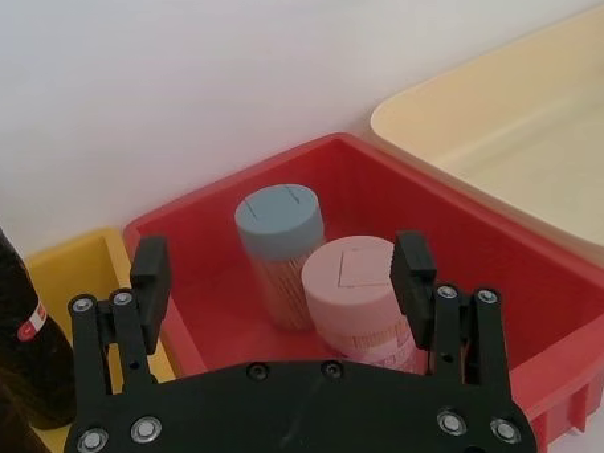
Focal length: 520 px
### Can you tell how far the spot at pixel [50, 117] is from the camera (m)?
0.309 m

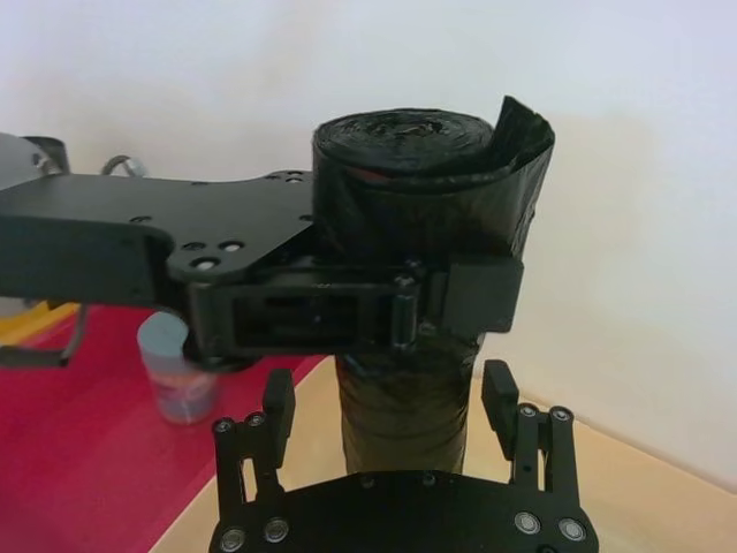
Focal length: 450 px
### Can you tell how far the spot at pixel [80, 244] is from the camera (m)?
0.115 m

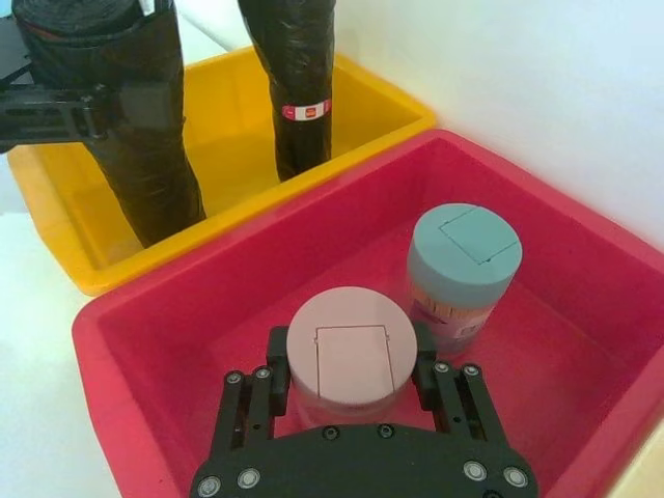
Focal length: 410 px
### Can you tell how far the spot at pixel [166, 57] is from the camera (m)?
0.169 m

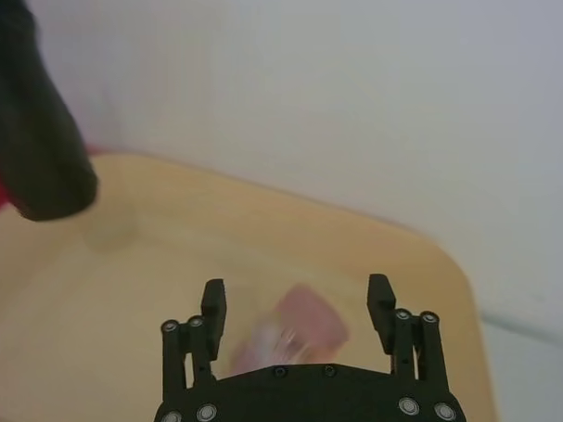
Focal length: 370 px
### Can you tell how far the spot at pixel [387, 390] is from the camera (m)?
0.103 m

